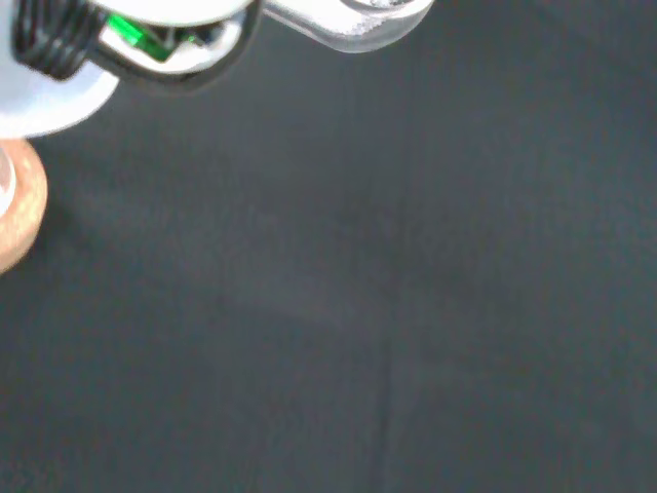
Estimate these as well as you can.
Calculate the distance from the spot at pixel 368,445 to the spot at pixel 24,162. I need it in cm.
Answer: 24.2 cm
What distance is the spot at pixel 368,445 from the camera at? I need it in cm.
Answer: 37.5 cm
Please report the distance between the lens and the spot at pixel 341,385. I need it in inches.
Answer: 14.9 in
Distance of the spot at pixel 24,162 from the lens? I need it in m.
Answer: 0.302 m
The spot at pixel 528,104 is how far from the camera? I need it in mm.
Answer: 587 mm
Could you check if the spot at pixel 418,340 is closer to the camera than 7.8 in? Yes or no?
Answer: No
